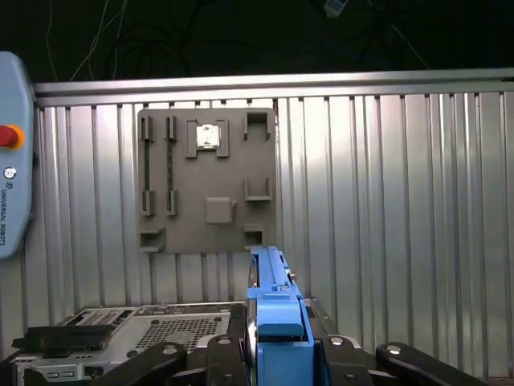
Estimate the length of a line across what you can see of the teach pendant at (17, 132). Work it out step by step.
True size ≈ 27.7 cm
Opposite edges: (17, 56), (17, 249)
Size in the image = 249 - 56 = 193 px
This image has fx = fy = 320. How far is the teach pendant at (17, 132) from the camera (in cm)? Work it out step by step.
Depth = focal length · true size / size in the image = 320 · 27.7 / 193 = 45.9 cm
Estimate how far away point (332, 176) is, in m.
0.495
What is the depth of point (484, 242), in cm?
50.1
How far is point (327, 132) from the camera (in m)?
0.495
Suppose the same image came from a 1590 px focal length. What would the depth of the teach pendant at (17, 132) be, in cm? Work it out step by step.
Depth = focal length · true size / size in the image = 1590 · 27.7 / 193 = 228.2 cm
